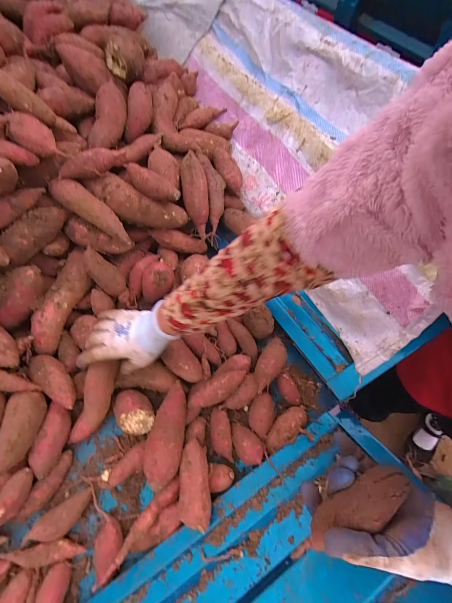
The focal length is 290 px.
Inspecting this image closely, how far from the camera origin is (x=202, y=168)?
56.7 centimetres

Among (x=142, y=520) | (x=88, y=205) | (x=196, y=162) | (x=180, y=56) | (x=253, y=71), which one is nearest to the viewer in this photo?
(x=142, y=520)

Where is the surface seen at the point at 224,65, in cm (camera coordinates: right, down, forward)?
(-0.4, -56.9, 69.5)

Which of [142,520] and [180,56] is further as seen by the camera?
[180,56]

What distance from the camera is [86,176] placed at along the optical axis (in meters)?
0.517

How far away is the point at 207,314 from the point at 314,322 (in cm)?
24.3

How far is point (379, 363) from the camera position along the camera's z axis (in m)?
0.444

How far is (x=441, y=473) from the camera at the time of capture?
3.240 ft

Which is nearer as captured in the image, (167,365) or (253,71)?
(167,365)

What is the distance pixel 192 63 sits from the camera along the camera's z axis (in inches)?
30.14

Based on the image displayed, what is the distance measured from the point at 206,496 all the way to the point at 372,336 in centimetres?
35.2

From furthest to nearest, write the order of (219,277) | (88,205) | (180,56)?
(180,56) → (88,205) → (219,277)

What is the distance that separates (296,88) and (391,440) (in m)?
1.100

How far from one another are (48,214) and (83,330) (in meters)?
0.214

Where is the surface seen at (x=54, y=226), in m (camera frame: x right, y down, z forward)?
(-0.310, -0.135, 0.520)

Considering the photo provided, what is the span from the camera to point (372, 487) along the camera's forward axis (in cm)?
28.7

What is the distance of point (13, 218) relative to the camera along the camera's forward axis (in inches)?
19.01

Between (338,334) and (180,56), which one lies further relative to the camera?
(180,56)

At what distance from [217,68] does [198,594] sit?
100.2 cm

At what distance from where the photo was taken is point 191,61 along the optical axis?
76.8cm

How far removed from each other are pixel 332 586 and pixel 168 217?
598 millimetres

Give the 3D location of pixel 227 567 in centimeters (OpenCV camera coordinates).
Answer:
(0.2, 37.0, 40.1)

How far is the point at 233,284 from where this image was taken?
1.136 ft
